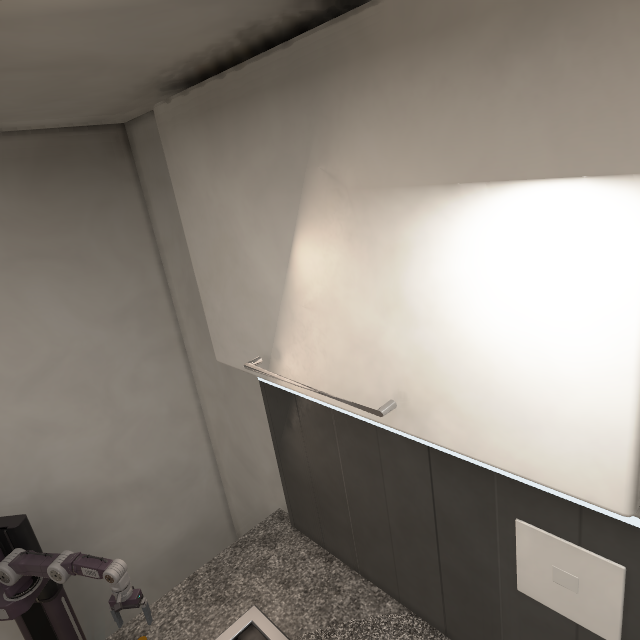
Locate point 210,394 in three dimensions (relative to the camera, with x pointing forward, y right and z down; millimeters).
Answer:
(2860, -677, 461)

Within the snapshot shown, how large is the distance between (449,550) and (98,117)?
236.0 centimetres

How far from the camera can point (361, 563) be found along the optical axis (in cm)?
200.2

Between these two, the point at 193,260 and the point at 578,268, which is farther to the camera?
the point at 193,260

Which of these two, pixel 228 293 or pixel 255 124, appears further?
pixel 228 293

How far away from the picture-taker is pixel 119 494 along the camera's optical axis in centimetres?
273.4

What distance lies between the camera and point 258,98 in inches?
52.31

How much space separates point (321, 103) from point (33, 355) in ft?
6.547

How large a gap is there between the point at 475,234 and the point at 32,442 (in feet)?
7.968

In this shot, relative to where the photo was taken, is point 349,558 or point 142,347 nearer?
point 349,558

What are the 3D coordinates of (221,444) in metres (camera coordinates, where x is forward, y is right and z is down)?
(3.004, -0.640, 0.809)

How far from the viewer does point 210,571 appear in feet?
7.184

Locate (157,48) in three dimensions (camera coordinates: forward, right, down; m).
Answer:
(1.258, -0.442, -0.739)

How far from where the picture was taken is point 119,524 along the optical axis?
2.759 meters

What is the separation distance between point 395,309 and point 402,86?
525 millimetres

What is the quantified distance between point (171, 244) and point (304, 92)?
1.576m

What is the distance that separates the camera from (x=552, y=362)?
954mm

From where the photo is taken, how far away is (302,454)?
205.7 cm

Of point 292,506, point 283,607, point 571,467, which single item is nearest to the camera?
point 571,467

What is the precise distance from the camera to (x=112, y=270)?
253.7 centimetres

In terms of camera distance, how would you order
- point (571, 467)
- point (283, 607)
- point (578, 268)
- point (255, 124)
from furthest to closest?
point (283, 607)
point (255, 124)
point (571, 467)
point (578, 268)

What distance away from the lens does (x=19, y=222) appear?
2.216 metres

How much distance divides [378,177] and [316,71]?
311 mm
